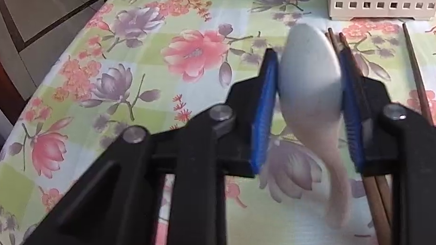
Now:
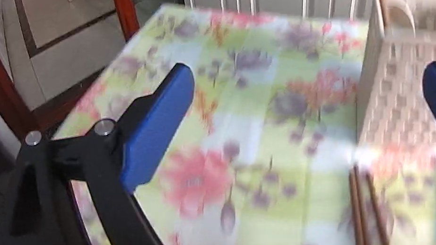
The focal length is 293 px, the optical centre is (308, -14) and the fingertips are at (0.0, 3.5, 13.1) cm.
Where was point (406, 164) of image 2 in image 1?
[373, 30]
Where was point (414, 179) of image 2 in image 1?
[381, 39]
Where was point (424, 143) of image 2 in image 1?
[386, 16]
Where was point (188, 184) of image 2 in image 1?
[190, 56]
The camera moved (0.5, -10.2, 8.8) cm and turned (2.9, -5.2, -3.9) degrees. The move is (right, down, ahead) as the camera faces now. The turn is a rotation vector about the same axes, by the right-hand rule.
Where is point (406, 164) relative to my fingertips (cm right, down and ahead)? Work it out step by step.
In image 1: (373, 30)
Lens distortion: too large to triangulate
Depth by eye ≈ 24.1 cm
Right of the camera ≈ 9.9 cm
Down from the camera ≈ 17.8 cm
Offset = (right, down, depth) − fingertips = (9.9, 17.8, 24.1) − (0.0, 3.5, 13.1) = (9.9, 14.3, 11.0) cm
Would the fingertips close on that exact spot? no
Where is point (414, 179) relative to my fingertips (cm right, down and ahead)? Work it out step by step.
In image 1: (381, 39)
Lens distortion: too large to triangulate
Depth by eye ≈ 22.4 cm
Right of the camera ≈ 10.3 cm
Down from the camera ≈ 18.7 cm
Offset = (right, down, depth) − fingertips = (10.3, 18.7, 22.4) − (0.0, 3.5, 13.1) = (10.3, 15.2, 9.3) cm
Would the fingertips close on that exact spot? no
